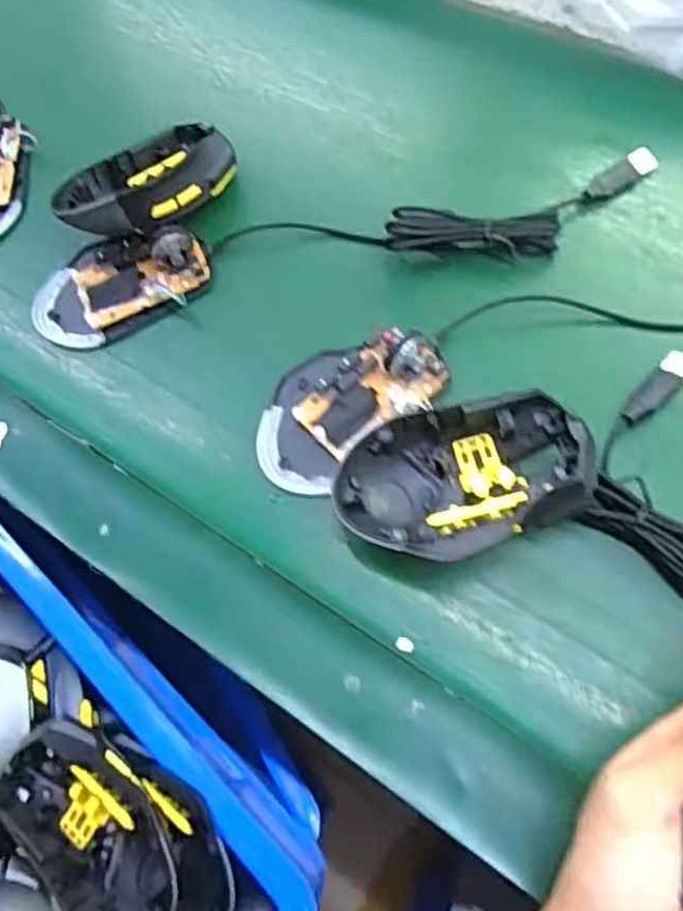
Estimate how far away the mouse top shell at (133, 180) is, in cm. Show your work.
Endpoints: (65, 224), (232, 145)
True span: about 11.5 cm
Span in pixels = sqrt((232 - 65)^2 + (224 - 145)^2) = 185 px
Focal length: about 730 px
Distance from the camera = focal length * true span / span in pixels = 730 * 11.5 / 185 = 45.4 cm
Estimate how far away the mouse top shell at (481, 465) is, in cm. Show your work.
Endpoints: (336, 515), (594, 444)
True span: about 12.8 cm
Span in pixels = sqrt((594 - 336)^2 + (515 - 444)^2) = 268 px
Distance from the camera = focal length * true span / span in pixels = 730 * 12.8 / 268 = 34.9 cm
